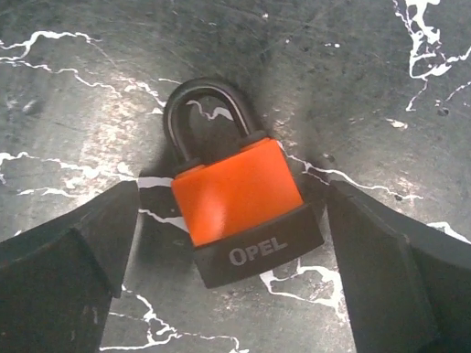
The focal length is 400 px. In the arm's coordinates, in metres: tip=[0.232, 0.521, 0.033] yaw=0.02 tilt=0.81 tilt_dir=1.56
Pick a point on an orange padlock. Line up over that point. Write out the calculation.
Orange padlock: at (251, 220)
Where the gripper would land: (216, 184)
Error right in the image ~ 0.012 m
Error up in the image ~ -0.011 m
Image right, in the arm's axes = (cos(yaw), sin(yaw)) = (cos(0.02), sin(0.02)) = (1.000, 0.020)
Image up, in the arm's axes = (-sin(yaw), cos(yaw)) = (-0.020, 1.000)
Move = error right * image right + error up * image up = 0.012 * (1.000, 0.020) + (-0.011) * (-0.020, 1.000) = (0.012, -0.011) m
Target = tip + move = (0.232, 0.521) + (0.012, -0.011) = (0.244, 0.510) m
Length of the move = sqrt(0.012**2 + (-0.011)**2) = 0.016 m
Lined up before the move (within 0.02 m)? 0.016 < 0.02, so yes
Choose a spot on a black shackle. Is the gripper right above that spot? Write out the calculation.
Black shackle: at (208, 87)
Where the gripper would land: (216, 184)
Error right in the image ~ -0.003 m
Error up in the image ~ 0.036 m
Image right, in the arm's axes = (cos(yaw), sin(yaw)) = (cos(0.02), sin(0.02)) = (1.000, 0.020)
Image up, in the arm's axes = (-sin(yaw), cos(yaw)) = (-0.020, 1.000)
Move = error right * image right + error up * image up = -0.003 * (1.000, 0.020) + 0.036 * (-0.020, 1.000) = (-0.004, 0.036) m
Target = tip + move = (0.232, 0.521) + (-0.004, 0.036) = (0.228, 0.557) m
Length of the move = sqrt((-0.004)**2 + 0.036**2) = 0.036 m
Lined up (within 0.02 m)? 0.036 >= 0.02, so no
